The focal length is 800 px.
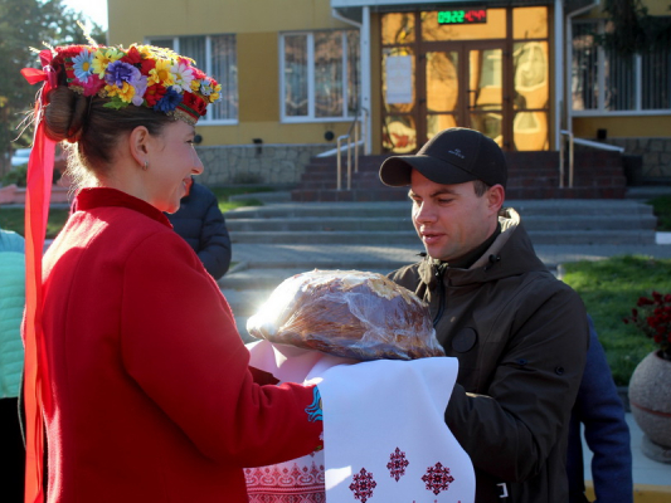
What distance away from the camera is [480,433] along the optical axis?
2.09 metres

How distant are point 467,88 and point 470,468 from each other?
57.9ft

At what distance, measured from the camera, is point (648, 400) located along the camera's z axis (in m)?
5.35

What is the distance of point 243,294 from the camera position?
9.80 m

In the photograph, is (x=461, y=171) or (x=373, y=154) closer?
(x=461, y=171)

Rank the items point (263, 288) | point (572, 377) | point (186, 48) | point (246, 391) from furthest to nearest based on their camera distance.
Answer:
point (186, 48) → point (263, 288) → point (572, 377) → point (246, 391)

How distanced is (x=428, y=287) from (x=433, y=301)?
6 centimetres

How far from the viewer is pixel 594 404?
2.71 m

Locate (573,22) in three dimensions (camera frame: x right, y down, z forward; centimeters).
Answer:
(581, -562, 1968)

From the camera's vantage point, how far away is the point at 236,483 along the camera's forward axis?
1922mm

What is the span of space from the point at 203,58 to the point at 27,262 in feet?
66.0

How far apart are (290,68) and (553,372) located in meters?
19.2

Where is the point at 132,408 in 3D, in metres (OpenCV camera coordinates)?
(-0.45, 0.35, 1.77)

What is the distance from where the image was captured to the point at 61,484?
1.85m

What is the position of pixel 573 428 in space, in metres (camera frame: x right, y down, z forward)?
(0.84, 0.62, 2.83)

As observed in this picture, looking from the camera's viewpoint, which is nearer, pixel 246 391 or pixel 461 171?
pixel 246 391

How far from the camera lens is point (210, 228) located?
18.9 ft

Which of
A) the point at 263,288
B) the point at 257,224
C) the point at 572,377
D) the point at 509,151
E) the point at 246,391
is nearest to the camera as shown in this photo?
the point at 246,391

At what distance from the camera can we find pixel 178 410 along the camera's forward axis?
5.63 ft

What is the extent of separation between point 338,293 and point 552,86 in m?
17.4

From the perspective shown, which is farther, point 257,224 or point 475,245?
point 257,224

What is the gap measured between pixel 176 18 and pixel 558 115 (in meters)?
10.1

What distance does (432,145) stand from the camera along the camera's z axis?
255 cm
